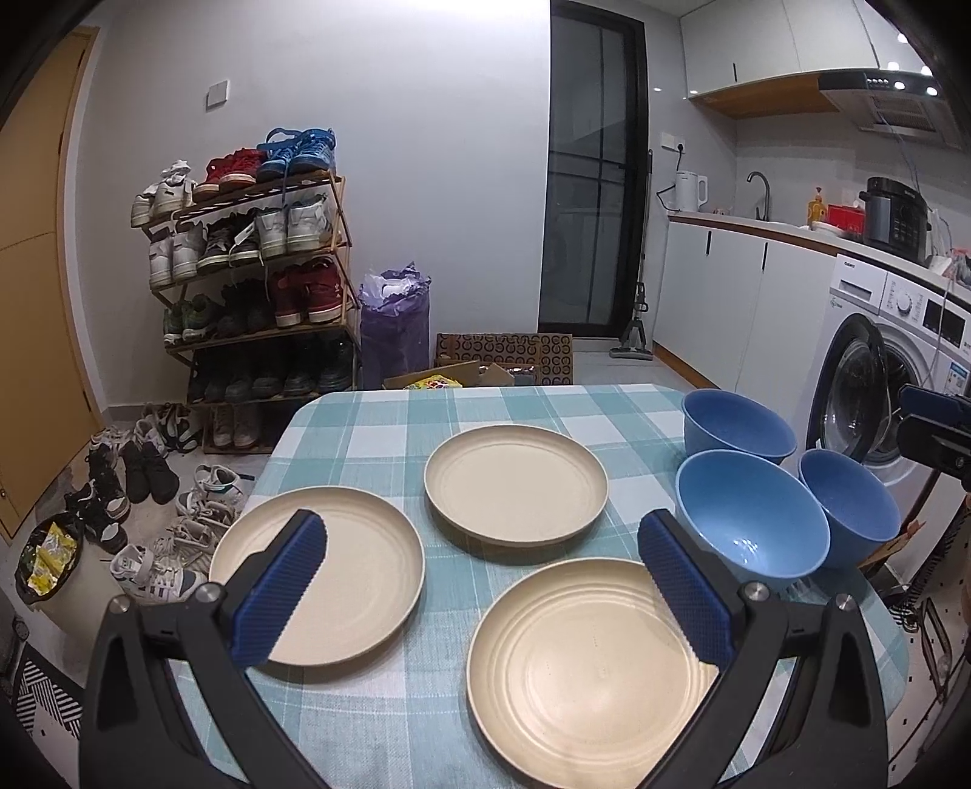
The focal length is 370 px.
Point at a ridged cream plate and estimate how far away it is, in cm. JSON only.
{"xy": [504, 483], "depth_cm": 41.4}
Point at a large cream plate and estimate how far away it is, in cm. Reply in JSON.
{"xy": [365, 587], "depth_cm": 27.7}
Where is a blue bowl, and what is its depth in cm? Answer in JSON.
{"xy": [746, 510], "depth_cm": 31.0}
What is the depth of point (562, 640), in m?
0.234
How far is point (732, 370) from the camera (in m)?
1.445
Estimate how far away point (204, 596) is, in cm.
5.7
